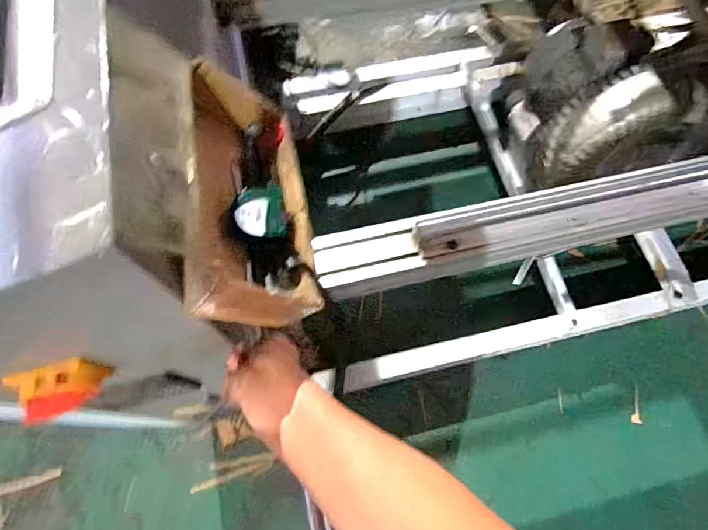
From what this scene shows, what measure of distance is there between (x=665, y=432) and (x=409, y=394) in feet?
2.414

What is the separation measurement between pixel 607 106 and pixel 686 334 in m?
0.814

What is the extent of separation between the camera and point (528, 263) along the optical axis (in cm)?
120.6

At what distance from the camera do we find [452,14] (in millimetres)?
1812

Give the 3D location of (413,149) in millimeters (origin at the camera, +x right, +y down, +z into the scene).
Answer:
(218, -421, 1629)

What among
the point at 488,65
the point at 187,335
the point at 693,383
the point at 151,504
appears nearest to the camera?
the point at 187,335

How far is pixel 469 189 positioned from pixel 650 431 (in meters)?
0.939

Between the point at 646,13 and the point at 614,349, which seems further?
the point at 614,349

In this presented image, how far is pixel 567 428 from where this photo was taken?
4.139 feet

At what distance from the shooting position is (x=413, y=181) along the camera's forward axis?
1.614 meters

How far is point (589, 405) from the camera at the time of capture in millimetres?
1273

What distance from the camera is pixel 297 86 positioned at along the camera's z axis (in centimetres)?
141.9

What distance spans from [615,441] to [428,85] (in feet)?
4.052

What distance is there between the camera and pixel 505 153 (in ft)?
4.456

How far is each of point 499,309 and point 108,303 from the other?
3.371 ft

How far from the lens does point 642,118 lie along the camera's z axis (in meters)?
0.904

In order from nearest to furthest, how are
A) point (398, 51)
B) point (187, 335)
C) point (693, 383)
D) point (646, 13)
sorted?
point (187, 335) → point (646, 13) → point (693, 383) → point (398, 51)

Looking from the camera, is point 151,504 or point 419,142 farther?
point 419,142

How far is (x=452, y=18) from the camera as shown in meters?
1.819

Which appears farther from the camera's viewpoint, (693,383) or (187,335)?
(693,383)

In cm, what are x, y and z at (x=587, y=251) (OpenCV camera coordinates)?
(72.6, -4.3, 139.2)

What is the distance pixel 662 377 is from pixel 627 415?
0.163m

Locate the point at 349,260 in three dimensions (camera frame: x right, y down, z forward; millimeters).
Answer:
(-8, -8, 721)
